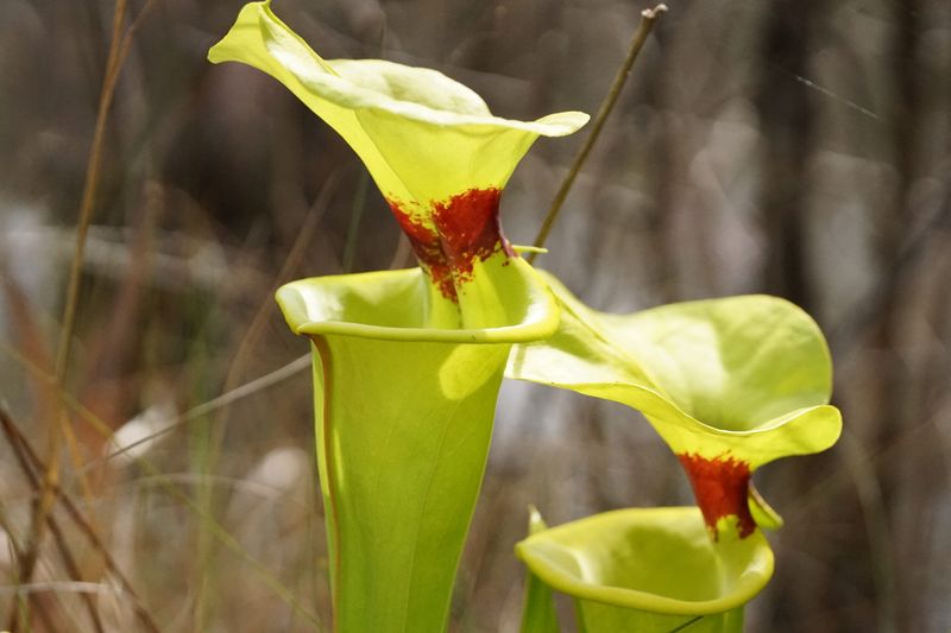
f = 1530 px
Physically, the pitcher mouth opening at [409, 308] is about 68 millimeters in length.
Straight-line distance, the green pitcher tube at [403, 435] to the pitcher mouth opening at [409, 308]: 45 millimeters.
